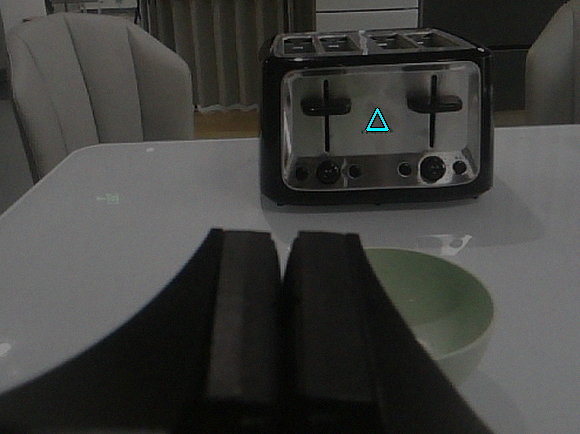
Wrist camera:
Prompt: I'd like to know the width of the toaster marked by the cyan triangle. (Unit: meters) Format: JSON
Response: {"result_m": 0.249}

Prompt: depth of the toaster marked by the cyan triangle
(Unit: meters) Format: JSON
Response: {"result_m": 0.627}

